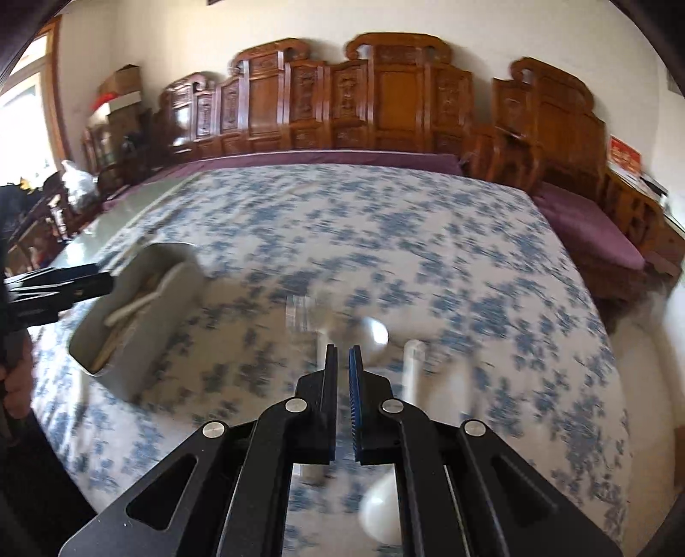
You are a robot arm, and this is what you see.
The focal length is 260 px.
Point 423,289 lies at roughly 29.5 cm from the camera.
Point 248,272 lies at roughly 33.3 cm from the camera.
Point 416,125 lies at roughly 101.6 cm from the camera.
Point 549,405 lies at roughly 17.3 cm from the camera.
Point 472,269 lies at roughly 31.6 cm from the camera.
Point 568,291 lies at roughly 27.5 cm from the camera.
